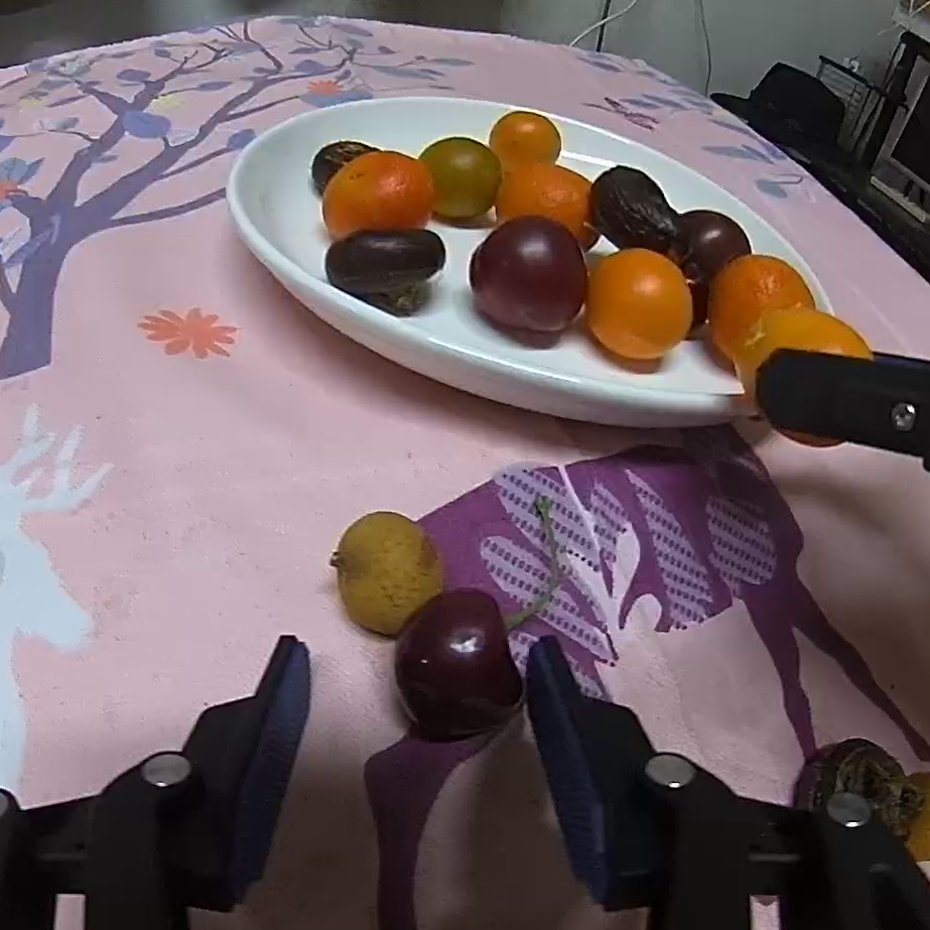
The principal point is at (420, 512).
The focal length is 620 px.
Operator: What translation vector, in inches, points from the camera to the dark cherry? Axes: x right, y up, z forward.
Robot: (0.3, -1.2, 4.4)
Operator: Measured from the camera, what are the coordinates of the yellow longan along x right, y up, z forward? Please use inches.
Robot: (-0.2, -0.6, 5.1)
